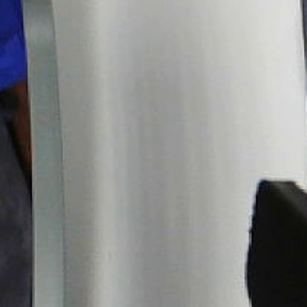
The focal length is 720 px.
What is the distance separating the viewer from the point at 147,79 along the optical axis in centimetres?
41.8

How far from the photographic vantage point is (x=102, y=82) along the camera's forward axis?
41.5 cm

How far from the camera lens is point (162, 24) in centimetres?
42.0

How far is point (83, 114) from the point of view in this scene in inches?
16.28

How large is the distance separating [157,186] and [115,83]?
63 millimetres

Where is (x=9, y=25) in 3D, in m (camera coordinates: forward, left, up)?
(0.354, 0.072, 0.064)

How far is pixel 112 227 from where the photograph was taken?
0.41 m

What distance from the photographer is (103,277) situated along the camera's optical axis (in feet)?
1.35

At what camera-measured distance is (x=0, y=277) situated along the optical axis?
1.153 feet

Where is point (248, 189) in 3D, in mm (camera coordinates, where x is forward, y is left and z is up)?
(423, -53, -20)

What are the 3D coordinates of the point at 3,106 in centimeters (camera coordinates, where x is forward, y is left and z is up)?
(35.4, 7.4, 2.2)

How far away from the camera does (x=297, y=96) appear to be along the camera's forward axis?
42.7cm

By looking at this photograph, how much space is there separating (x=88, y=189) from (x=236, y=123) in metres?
0.09

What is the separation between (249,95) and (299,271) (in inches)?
12.73

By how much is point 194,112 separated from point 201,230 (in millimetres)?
66

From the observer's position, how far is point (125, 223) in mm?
414
